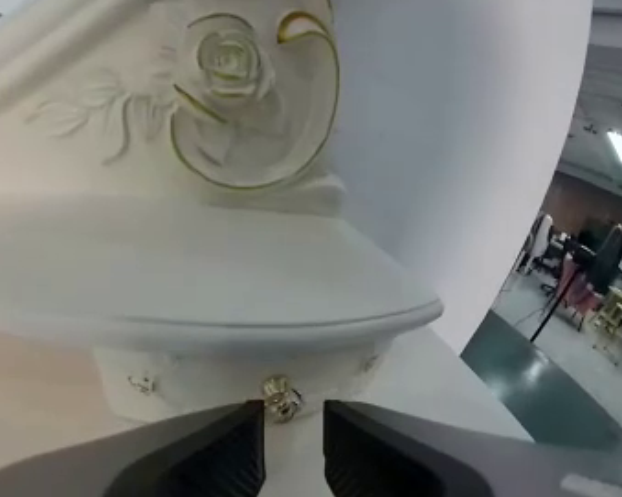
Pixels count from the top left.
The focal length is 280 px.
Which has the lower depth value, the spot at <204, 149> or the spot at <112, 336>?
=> The spot at <112, 336>
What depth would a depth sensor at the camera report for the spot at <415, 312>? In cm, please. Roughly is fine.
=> 13 centimetres
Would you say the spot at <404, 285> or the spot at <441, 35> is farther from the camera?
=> The spot at <441, 35>
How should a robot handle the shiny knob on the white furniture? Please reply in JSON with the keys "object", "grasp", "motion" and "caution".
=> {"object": "shiny metallic-looking knob", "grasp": "close both fingers gently around the sides of the knob", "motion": "if it turns out to open a drawer, pull slowly straight outward", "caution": "avoid scraping the white finish or forcing the knob if it does not move"}
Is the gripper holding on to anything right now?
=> No, its fingers are open and nothing appears to be held between them.
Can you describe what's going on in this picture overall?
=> A gripper with two dark fingers is close to a piece of ornate white furniture, which has raised floral carving with gold edging above a curved ledge and a shiny knob below it. A smooth white surface curves up beside it. At the right, a cluttered workspace with chairs and other equipment can be seen under a bright ceiling light.
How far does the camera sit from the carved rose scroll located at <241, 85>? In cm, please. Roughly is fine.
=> 15 centimetres
